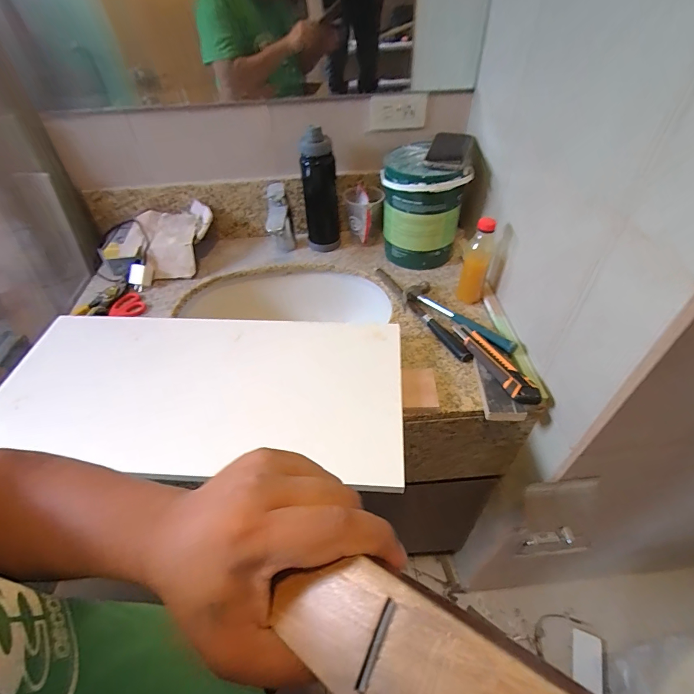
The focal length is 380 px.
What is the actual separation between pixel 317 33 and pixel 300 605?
1860 millimetres

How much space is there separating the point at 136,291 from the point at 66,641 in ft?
2.550

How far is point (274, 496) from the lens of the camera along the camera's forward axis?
18.9 cm

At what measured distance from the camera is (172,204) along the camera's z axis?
95.1 centimetres

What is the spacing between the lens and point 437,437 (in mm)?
670

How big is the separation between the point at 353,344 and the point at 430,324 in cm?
16.2

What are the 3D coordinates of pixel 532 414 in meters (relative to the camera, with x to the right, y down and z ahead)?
(0.313, 0.114, 0.647)

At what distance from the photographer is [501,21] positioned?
2.260 ft

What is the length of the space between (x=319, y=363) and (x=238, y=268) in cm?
38.2

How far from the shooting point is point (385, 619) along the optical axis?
155 millimetres

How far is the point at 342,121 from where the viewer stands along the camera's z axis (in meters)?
0.832

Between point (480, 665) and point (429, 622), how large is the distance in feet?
0.069

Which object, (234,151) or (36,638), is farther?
(234,151)

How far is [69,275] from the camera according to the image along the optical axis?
0.928 m

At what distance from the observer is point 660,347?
15.66 inches

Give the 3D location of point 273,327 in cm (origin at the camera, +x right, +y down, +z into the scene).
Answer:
(-13.9, -3.6, 72.1)

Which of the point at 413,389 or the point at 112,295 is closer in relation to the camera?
the point at 413,389

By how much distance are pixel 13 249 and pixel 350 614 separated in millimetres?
1124

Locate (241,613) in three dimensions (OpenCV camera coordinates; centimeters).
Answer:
(-4.9, 12.3, 17.7)

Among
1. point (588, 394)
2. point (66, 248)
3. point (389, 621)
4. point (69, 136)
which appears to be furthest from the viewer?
point (66, 248)

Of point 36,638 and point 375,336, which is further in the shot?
point 375,336

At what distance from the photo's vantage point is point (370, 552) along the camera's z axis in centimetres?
17.5

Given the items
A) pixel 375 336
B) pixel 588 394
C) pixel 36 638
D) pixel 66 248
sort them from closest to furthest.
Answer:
pixel 36 638, pixel 588 394, pixel 375 336, pixel 66 248
